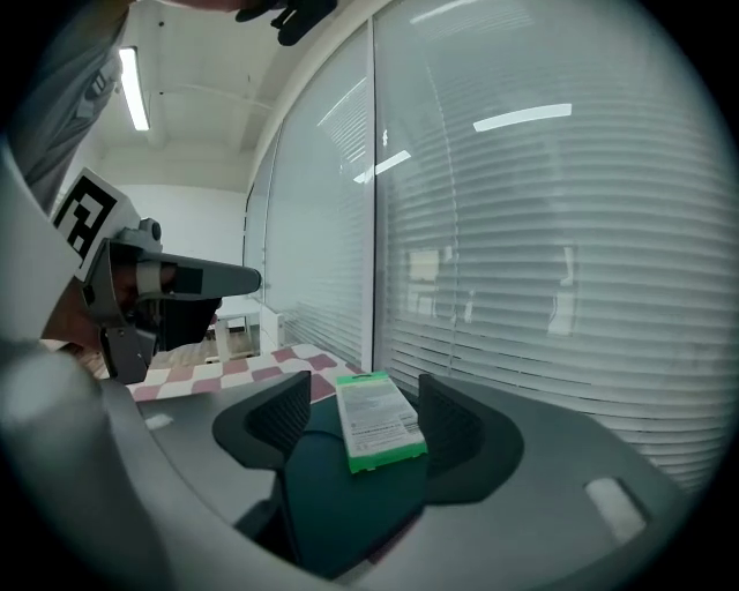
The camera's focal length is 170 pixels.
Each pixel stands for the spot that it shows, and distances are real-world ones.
I want to know how far the point at (239,337) is from the point at (464,189).

about 2.802 metres

How far does the camera sit from the point at (357,289)?

about 0.409 metres

How much distance separates the camera from the point at (442,316)?

about 0.269 metres

Depth reading at the point at (427,248)?

about 0.282 metres

Which of the point at (448,365) and the point at (239,337) is the camera farther from?

the point at (239,337)

Along the viewing direction, how far away is the point at (464,189)?

about 0.225 metres

How far is the point at (442,316) from the point at (448,365)?

about 0.082 metres

Please tell me the depth of the point at (301,245) as seen from the camera.

about 0.620 metres

